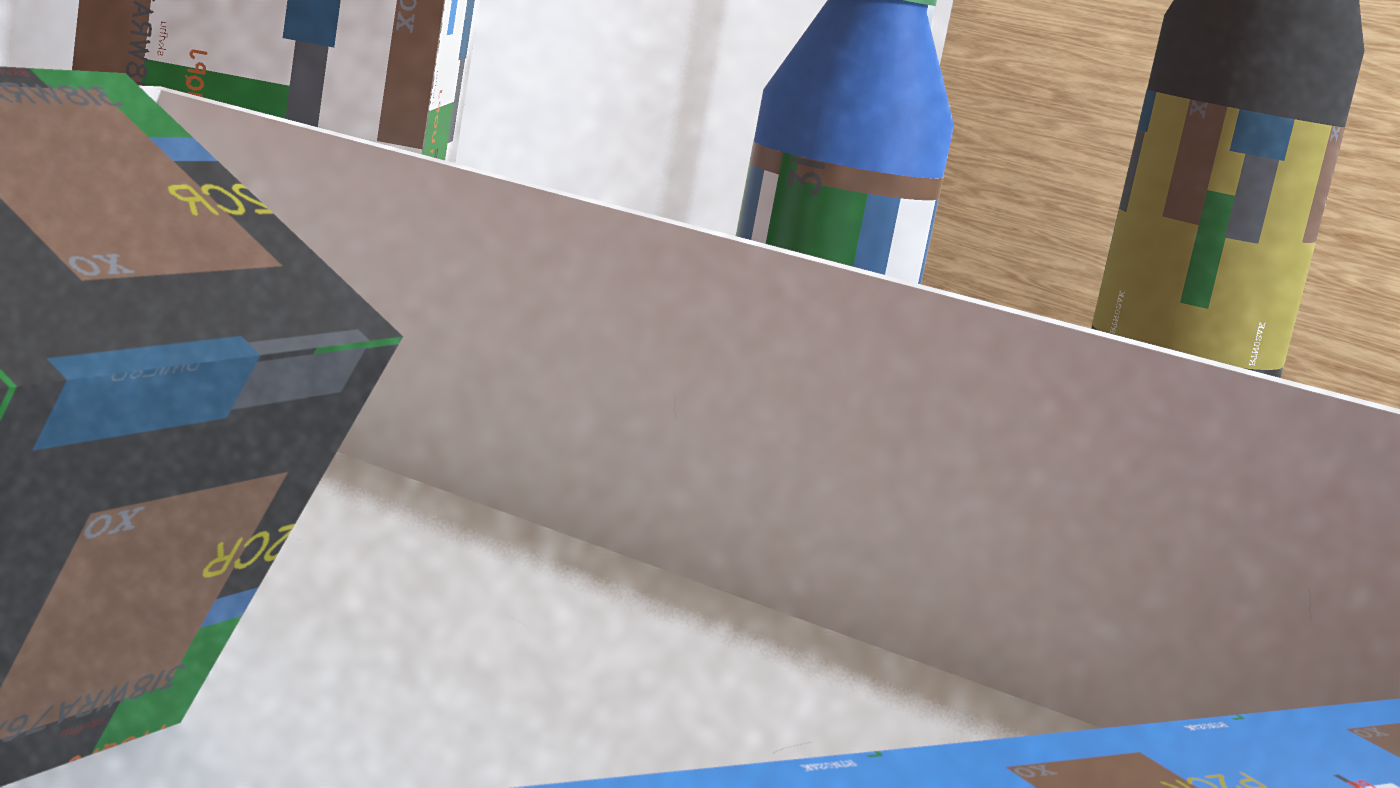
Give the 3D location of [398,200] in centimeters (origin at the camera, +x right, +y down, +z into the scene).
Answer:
(-6.8, -4.3, 41.9)

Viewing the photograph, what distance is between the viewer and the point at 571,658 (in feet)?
1.106

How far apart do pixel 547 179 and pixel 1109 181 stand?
4.001ft

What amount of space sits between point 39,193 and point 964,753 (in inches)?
5.24

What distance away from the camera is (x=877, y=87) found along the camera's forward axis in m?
0.482

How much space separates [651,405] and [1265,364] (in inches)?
9.89

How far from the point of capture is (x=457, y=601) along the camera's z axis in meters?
0.355

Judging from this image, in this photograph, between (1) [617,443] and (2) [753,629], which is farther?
(1) [617,443]

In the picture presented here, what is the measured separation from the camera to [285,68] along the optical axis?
1.609 ft

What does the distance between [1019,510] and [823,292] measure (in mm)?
58

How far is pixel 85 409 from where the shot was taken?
210 millimetres

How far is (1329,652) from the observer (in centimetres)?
32.9

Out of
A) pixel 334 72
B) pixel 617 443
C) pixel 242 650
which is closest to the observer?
pixel 242 650

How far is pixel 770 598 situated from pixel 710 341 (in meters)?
0.054

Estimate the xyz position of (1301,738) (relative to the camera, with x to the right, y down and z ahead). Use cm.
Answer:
(8.0, 4.6, 24.9)

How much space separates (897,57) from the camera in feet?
1.593

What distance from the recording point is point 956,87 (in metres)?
4.226

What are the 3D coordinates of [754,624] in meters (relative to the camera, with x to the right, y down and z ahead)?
(0.011, 0.046, 0.372)

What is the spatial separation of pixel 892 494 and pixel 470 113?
3107 mm

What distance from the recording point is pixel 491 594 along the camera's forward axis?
36.2cm

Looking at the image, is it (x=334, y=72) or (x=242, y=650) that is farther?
(x=334, y=72)

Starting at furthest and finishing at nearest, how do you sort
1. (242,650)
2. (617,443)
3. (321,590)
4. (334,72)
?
(334,72) → (617,443) → (321,590) → (242,650)

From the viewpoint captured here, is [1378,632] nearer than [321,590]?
Yes
